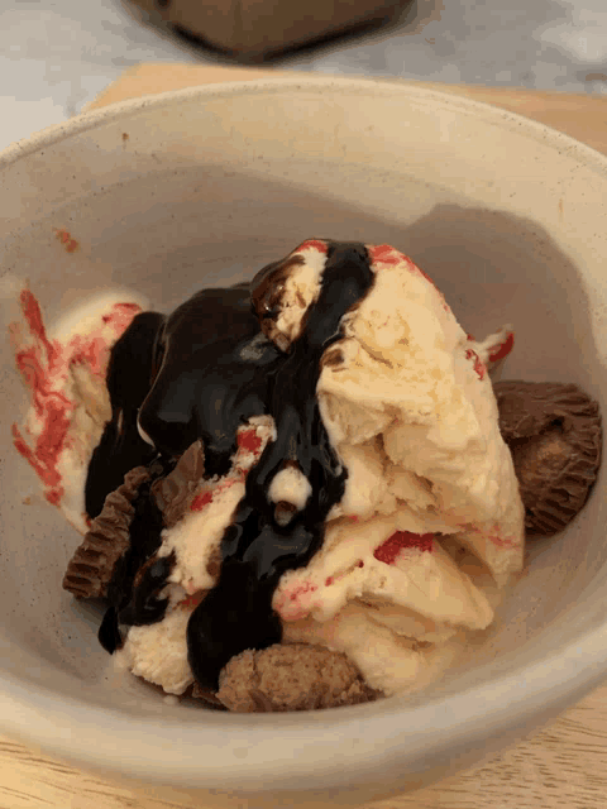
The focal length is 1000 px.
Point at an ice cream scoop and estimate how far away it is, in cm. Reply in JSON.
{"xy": [301, 475], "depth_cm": 17.8}
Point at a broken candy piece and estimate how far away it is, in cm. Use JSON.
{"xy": [291, 680], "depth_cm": 16.9}
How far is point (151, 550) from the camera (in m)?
0.186
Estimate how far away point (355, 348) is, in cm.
18.1
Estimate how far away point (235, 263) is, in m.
0.240
